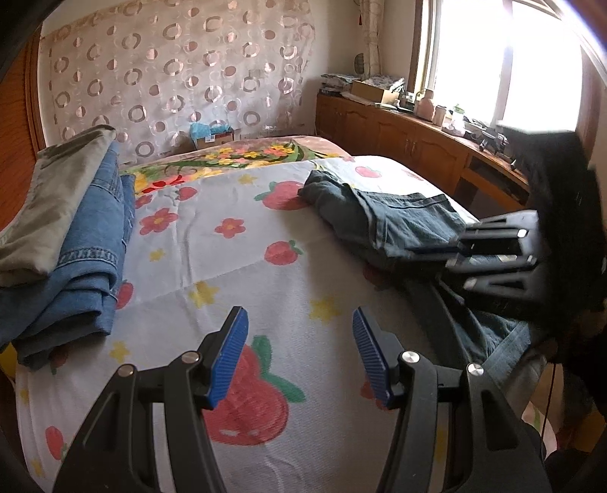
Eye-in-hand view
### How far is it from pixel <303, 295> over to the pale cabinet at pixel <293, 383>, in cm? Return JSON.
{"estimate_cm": null}

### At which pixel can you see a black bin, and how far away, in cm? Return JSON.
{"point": null, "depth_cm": null}

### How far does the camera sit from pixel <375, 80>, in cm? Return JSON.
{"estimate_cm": 147.2}

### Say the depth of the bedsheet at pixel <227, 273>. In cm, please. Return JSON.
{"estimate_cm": 20.3}

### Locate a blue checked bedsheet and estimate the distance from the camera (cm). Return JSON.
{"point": null, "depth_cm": null}

